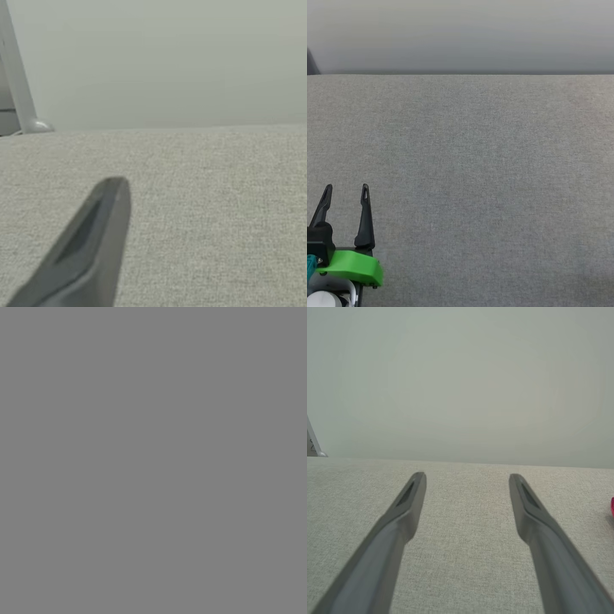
What's the length of the vector from the spot at (160, 24) to the spot at (195, 238) (centimetres)? Answer: 40.4
What's the length of the vector from the spot at (178, 176) to the spot at (15, 13) (centimetres)? Answer: 42.3
What's the length of the vector from the spot at (301, 259) to the spot at (56, 69) (centimetres)? Answer: 52.3
what is the distance from camera to the spot at (15, 13) minus the distance to the spot at (301, 259)
I need it in centimetres. Answer: 41.2
How much distance separates the camera from the spot at (160, 24) (centimetres)? Answer: 65.5
How far does the camera sit from the spot at (99, 2) (centimetres)? Answer: 65.9
